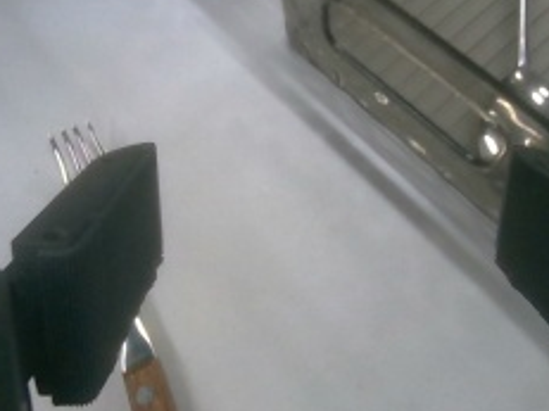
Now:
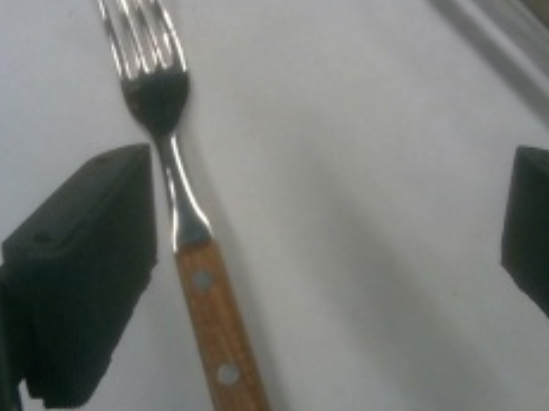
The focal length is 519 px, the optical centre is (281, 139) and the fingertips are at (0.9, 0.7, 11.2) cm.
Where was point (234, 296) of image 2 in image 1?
[174, 405]
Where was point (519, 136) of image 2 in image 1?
[404, 245]
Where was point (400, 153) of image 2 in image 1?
[309, 268]
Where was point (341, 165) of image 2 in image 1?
[261, 281]
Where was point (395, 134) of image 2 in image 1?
[304, 252]
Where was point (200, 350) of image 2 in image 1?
out of view
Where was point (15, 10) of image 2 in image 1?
out of view
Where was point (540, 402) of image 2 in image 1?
out of view
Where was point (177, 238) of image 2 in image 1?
[125, 360]
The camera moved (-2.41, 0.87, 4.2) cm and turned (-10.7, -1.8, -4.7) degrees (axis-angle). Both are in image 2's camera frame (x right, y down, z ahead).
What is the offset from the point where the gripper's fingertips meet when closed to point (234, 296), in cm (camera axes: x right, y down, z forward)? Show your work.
Match in image 1: (174, 405)
Lens distortion: small
Without the rotation = (174, 405) rotated by (10.7, 1.8, 4.7) degrees = (182, 283)
Shift in x = 182 − 234 = -52 px
Pixels from centre = 182 − 281 = -99 px
Depth = (focal length × move right − pixels from centre × move ahead) ÷ shift = (519 × (-2.41) − (-99) × 4.2) ÷ (-52) = (-1250.79 − (-415.8)) ÷ (-52) = -834.99 ÷ (-52) = 16.1 cm
Right of the camera = (x − centre x) × depth ÷ focal length = (234 − 281) × 16.1 ÷ 519 = -1.5 cm
Down from the camera = (y − centre y) × depth ÷ focal length = (296 − 139) × 16.1 ÷ 519 = 4.9 cm
From the fingertips = (right, down, depth) − fingertips = (-1.5, 4.9, 16.1) − (0.9, 0.7, 11.2) = (-2.4, 4.2, 4.9) cm
Between the fingers? no
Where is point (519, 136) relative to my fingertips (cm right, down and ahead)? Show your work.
Match in image 1: (404, 245)
Lens distortion: small
Without the rotation = (404, 245) rotated by (10.7, 1.8, 4.7) degrees = (413, 157)
Shift in x = 413 − 519 = -106 px
Pixels from centre = 413 − 281 = 132 px
Depth = (focal length × move right − pixels from centre × move ahead) ÷ shift = (519 × (-2.41) − 132 × 4.2) ÷ (-106) = (-1250.79 − 554.4) ÷ (-106) = -1805.19 ÷ (-106) = 17.0 cm
Right of the camera = (x − centre x) × depth ÷ focal length = (519 − 281) × 17.0 ÷ 519 = 7.8 cm
Down from the camera = (y − centre y) × depth ÷ focal length = (136 − 139) × 17.0 ÷ 519 = -0.1 cm
From the fingertips = (right, down, depth) − fingertips = (7.8, -0.1, 17.0) − (0.9, 0.7, 11.2) = (6.9, -0.8, 5.8) cm
Between the fingers? no
